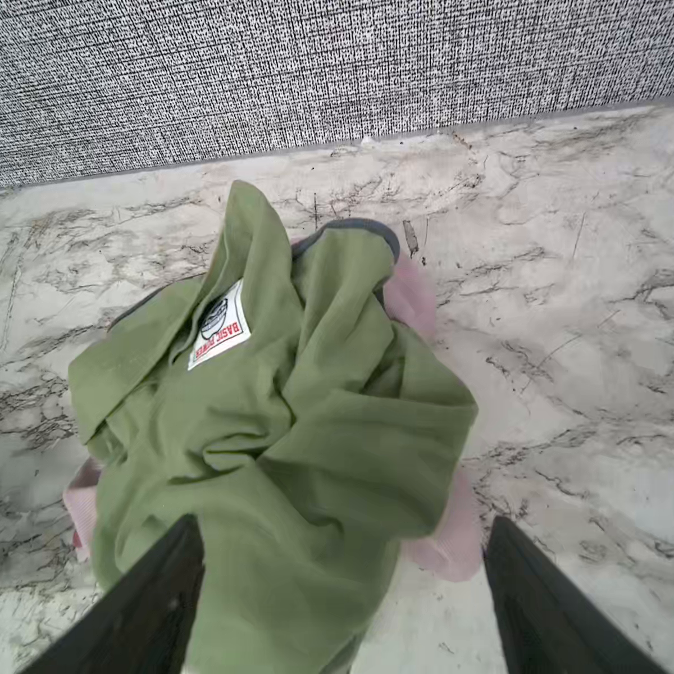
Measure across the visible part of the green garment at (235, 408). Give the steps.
Real size ≈ 18.6 cm
Opposite edges: (131, 314), (397, 555)
Size in the image = √((397 - 131)² + (555 - 314)²) = 359 px
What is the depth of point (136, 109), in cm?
47.0
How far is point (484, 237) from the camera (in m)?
0.34
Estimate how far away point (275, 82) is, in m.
0.44
